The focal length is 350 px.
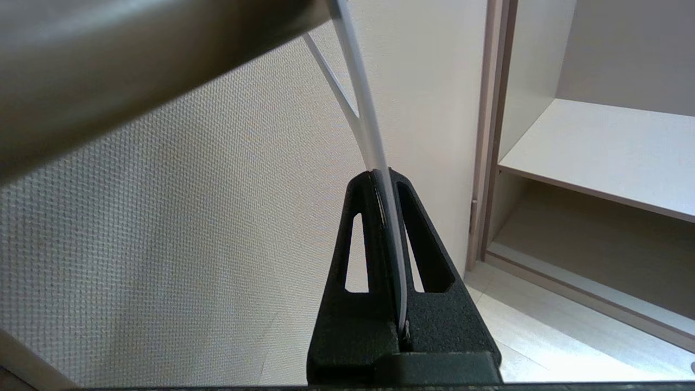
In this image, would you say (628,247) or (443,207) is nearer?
(443,207)

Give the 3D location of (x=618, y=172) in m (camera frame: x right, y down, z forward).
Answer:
(0.658, -0.065, 0.841)

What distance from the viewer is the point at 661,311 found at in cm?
88.5

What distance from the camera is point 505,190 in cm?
102.7

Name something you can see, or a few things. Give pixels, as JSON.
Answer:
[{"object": "handle", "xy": [135, 60]}]

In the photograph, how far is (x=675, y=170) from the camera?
81.3 cm

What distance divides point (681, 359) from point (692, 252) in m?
0.32

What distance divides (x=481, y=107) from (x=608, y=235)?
0.64 m

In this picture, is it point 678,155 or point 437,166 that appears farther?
point 678,155

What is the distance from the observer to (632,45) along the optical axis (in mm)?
937

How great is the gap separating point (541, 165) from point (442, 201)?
1.149 feet

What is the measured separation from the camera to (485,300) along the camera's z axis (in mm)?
1028

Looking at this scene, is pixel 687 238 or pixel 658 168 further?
pixel 687 238

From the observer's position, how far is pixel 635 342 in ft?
2.92

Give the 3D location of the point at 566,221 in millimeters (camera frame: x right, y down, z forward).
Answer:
(707, 72, 1122)

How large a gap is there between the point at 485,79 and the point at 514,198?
508 millimetres

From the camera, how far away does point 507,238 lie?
110.2 centimetres

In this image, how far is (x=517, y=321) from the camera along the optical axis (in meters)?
0.98
